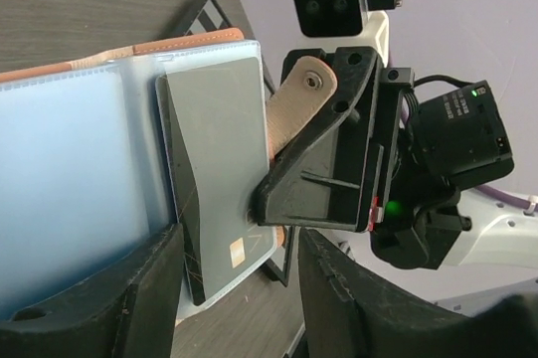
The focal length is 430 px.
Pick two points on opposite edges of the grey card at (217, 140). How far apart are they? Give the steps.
Actual size: about 8.2 cm
Endpoints: (207, 67), (237, 276)
Size in the image = sqrt((237 - 207)^2 + (276 - 67)^2) = 211 px
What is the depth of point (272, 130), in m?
0.21
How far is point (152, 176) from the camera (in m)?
0.13
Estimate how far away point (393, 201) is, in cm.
33.4
